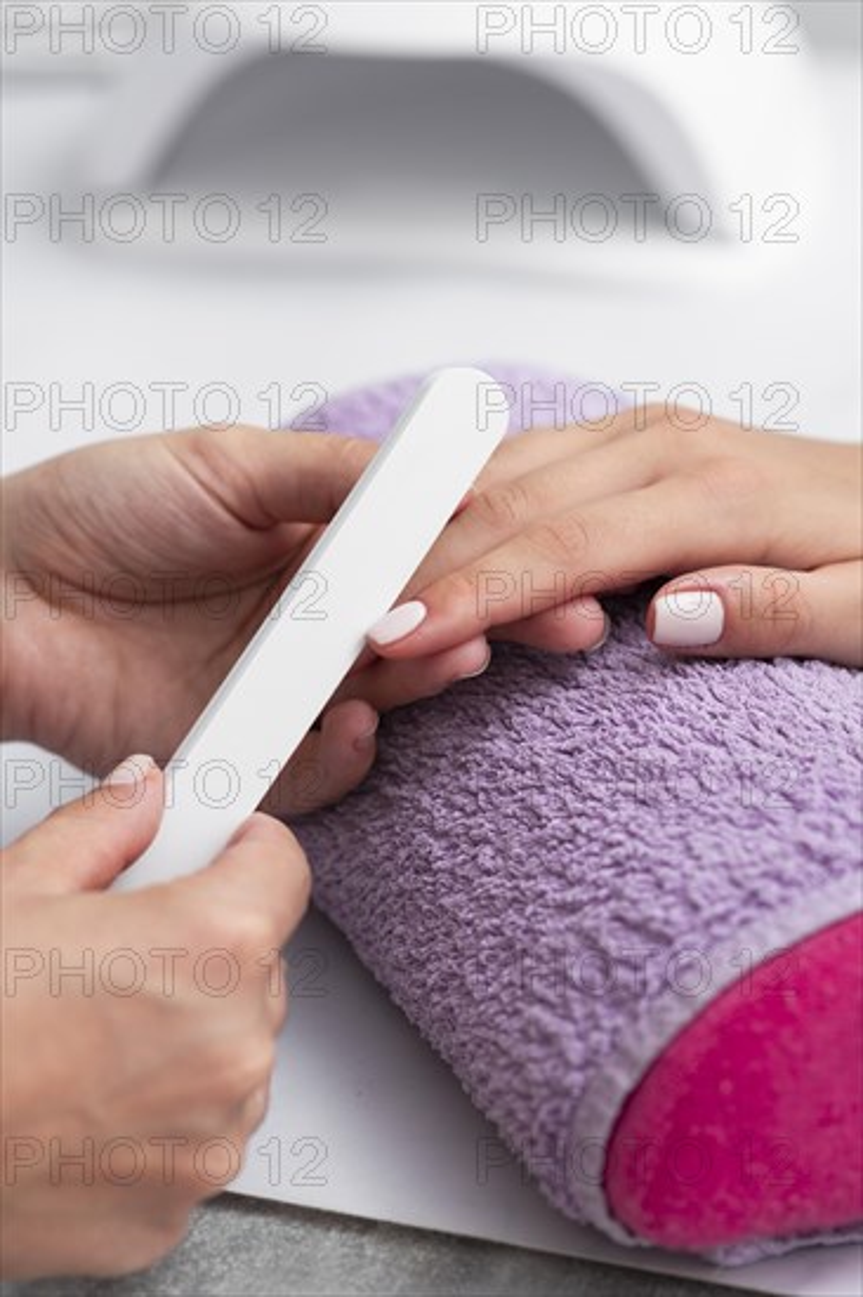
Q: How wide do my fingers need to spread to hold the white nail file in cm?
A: Approximately 1.9 cm
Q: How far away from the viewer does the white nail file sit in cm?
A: Approximately 61.8 cm
